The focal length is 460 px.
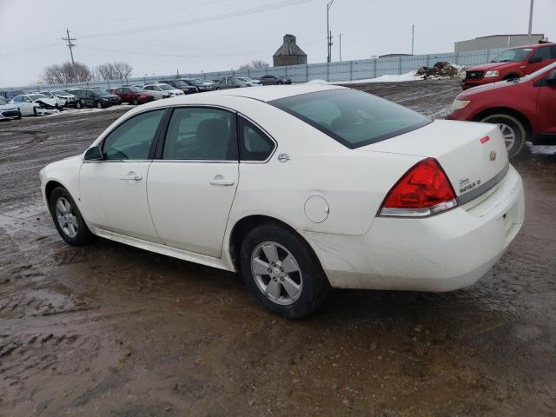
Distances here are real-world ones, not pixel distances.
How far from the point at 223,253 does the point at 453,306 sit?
1.71 m

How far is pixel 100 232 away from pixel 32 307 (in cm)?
101

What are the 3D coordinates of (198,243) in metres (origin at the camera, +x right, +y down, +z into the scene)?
(-0.61, 0.27, 3.55)

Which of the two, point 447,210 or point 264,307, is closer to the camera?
point 447,210

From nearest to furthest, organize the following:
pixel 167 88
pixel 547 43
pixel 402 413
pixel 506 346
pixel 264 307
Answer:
pixel 402 413 < pixel 506 346 < pixel 264 307 < pixel 547 43 < pixel 167 88

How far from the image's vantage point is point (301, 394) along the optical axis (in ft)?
8.34

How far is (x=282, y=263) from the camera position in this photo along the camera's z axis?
123 inches

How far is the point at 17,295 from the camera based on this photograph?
401 centimetres

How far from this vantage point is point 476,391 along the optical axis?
8.06 ft

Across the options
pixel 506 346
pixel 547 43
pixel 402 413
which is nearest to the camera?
pixel 402 413

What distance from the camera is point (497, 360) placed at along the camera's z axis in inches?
105

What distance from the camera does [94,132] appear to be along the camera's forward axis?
16.7 metres

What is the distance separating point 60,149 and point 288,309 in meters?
11.6

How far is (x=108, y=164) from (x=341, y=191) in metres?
2.50

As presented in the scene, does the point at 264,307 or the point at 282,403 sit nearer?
the point at 282,403

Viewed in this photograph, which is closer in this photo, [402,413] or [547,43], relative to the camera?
[402,413]

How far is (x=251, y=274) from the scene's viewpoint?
131 inches

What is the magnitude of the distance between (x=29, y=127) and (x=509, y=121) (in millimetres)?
20519

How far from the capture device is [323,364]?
2.78 metres

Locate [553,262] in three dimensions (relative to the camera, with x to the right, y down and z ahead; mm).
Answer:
(2304, 454, 3840)

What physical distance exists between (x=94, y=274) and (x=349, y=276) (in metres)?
2.64

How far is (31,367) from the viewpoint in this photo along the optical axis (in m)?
2.99

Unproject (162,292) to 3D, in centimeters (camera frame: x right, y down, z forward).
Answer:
(-96, 70, 385)
